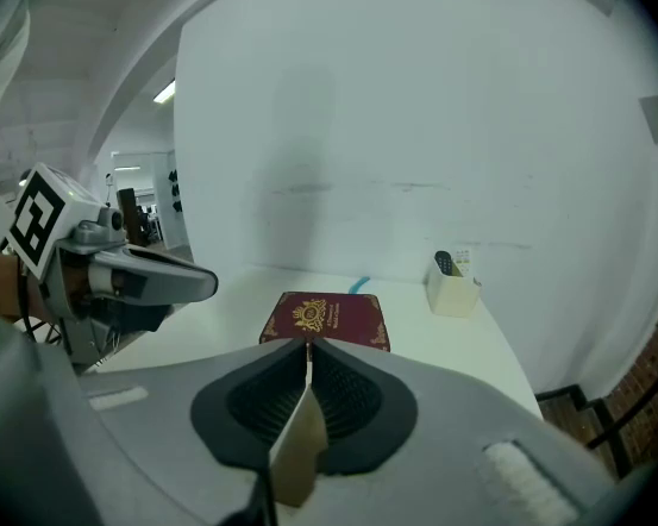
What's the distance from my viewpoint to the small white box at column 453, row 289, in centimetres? 35.7 cm
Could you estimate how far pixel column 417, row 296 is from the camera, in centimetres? 46.6 cm
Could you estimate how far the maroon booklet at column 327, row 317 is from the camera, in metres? 0.339 m
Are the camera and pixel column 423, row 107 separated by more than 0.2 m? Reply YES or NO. YES
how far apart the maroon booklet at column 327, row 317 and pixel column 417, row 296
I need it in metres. 0.272 m
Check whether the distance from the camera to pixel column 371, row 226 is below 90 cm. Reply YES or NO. YES
